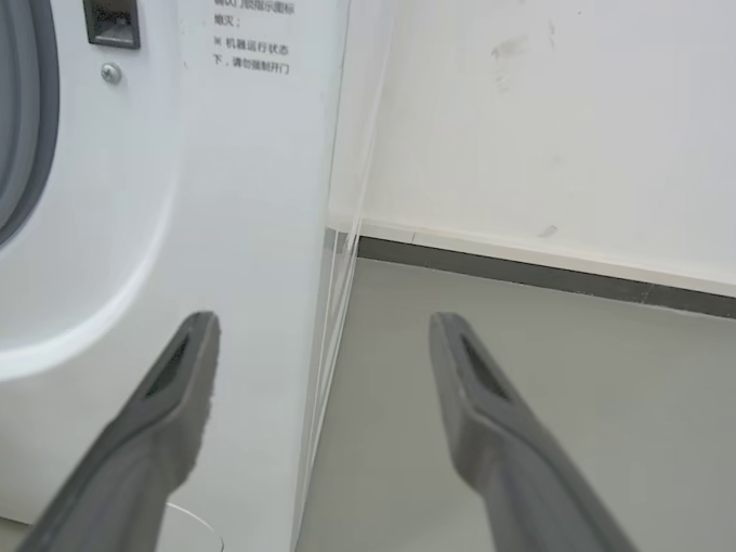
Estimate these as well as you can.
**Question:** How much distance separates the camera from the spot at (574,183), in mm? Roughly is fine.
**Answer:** About 850mm.

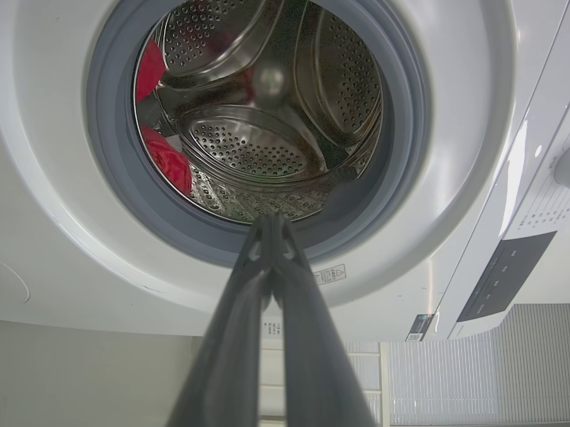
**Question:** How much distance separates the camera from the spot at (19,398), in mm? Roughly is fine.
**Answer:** About 544mm.

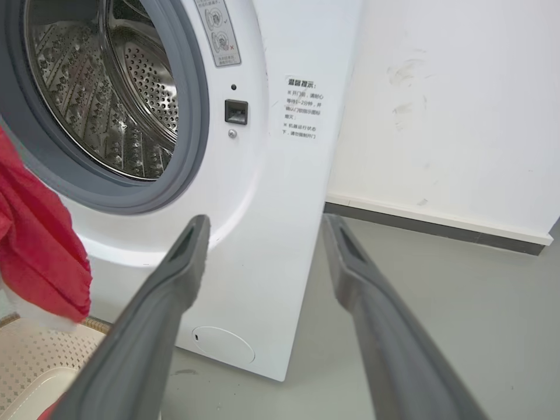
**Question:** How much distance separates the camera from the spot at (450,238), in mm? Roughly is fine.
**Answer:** About 939mm.

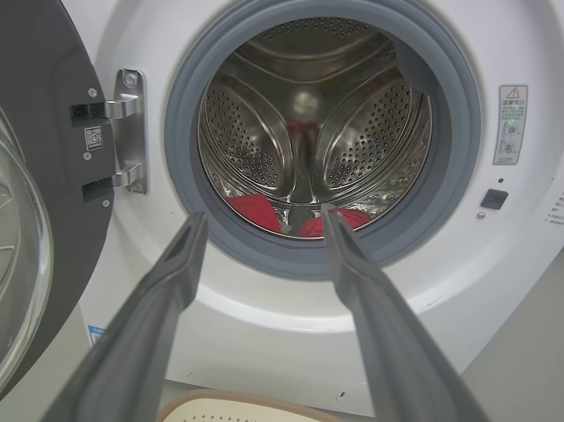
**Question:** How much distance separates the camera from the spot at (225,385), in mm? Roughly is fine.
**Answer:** About 533mm.

